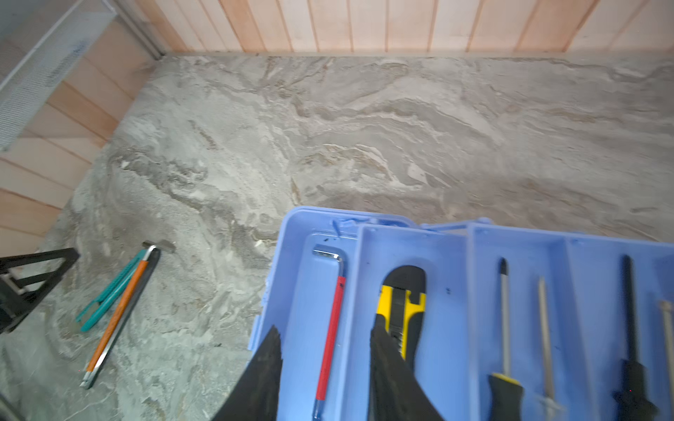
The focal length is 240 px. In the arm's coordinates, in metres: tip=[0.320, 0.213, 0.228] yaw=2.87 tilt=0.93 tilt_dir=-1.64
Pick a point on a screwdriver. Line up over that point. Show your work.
Screwdriver: pixel (506, 388)
Where the gripper would land: (356, 330)
Error right in the picture ~ 0.094 m
Error up in the picture ~ -0.028 m
Picture right, in the arm's axes = (cos(yaw), sin(yaw)) = (cos(2.87), sin(2.87)) = (-0.963, 0.268)
Picture up, in the arm's axes = (-sin(yaw), cos(yaw)) = (-0.268, -0.963)
Move = error right * picture right + error up * picture up = 0.094 * (-0.963, 0.268) + (-0.028) * (-0.268, -0.963) = (-0.083, 0.052) m
New position = tip + move = (0.320, 0.213) + (-0.083, 0.052) = (0.237, 0.265) m
Length of the move = sqrt((-0.083)**2 + 0.052**2) = 0.098 m
Already lined up (within 0.02 m)? 0.098 >= 0.02, so no
